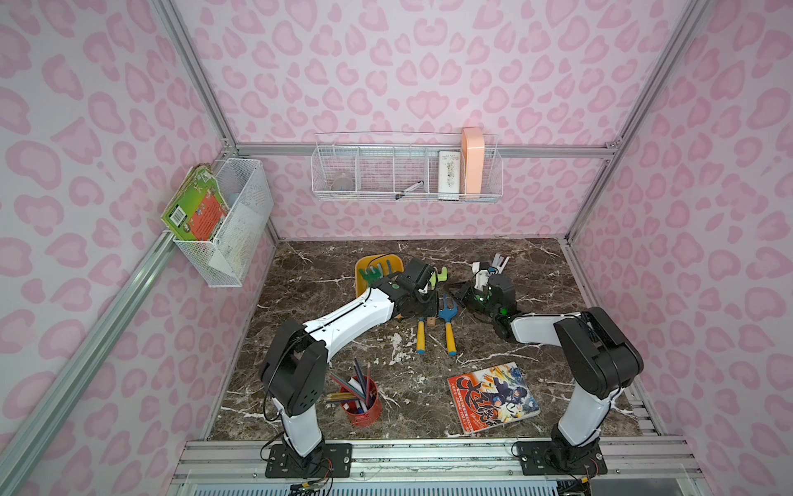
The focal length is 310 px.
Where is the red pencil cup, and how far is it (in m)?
(359, 399), 0.793 m
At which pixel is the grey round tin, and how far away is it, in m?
(341, 183), 0.987 m
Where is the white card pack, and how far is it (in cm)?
(448, 162), 93.8 cm
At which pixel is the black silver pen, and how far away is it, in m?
(398, 196), 0.923 m
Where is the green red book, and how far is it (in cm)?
(195, 211), 72.6 cm
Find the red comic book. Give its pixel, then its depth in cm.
(490, 397), 82.8 cm
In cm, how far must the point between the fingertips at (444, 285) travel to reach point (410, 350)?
22.2
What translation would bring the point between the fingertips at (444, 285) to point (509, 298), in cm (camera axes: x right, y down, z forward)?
13.6, 1.8, -18.5
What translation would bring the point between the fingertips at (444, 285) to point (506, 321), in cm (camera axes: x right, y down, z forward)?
12.3, 7.2, -20.0
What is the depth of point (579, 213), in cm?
116.7
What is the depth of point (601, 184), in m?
1.05
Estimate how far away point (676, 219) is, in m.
0.80
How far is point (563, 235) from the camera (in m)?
1.27
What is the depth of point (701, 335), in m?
0.73
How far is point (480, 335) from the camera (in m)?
0.97
